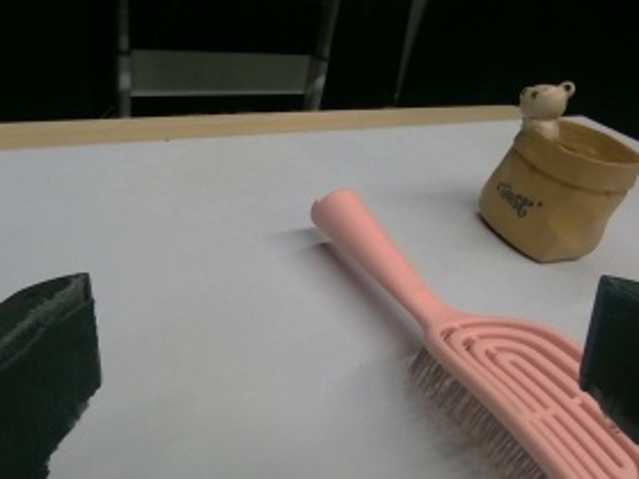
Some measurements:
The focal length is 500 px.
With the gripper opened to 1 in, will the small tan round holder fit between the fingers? Nope.
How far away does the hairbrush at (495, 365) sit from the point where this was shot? 8.0 in.
